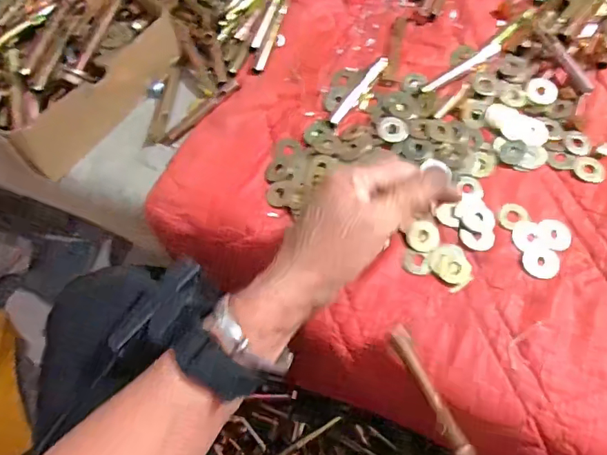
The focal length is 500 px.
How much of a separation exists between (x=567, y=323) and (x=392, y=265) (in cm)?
13.5

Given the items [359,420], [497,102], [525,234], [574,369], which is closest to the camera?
[574,369]

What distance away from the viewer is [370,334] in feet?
1.230

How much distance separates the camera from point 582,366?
1.129 ft

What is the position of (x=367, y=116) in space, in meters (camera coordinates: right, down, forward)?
(0.059, -0.102, 0.454)

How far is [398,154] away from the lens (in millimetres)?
429

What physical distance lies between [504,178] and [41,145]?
1.318ft

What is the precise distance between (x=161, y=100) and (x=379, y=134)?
22.3cm

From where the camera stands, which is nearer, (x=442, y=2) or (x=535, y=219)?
(x=535, y=219)

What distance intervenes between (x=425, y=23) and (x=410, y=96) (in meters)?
0.098

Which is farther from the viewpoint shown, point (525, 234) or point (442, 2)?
point (442, 2)

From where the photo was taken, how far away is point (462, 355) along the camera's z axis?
35.8 cm

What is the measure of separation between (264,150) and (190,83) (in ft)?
0.403

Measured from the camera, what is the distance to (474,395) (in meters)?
0.348

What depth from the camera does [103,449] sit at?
27.2cm

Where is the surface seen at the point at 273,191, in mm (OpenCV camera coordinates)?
(-26, -31, 433)

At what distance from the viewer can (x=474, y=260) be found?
1.265ft

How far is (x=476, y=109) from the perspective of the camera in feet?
1.436

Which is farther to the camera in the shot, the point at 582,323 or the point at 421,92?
the point at 421,92

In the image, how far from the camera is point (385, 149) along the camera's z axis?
431mm

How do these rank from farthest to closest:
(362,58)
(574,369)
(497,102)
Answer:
1. (362,58)
2. (497,102)
3. (574,369)

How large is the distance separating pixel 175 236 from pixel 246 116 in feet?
0.440

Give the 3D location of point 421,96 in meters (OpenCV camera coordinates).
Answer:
(0.109, -0.122, 0.454)
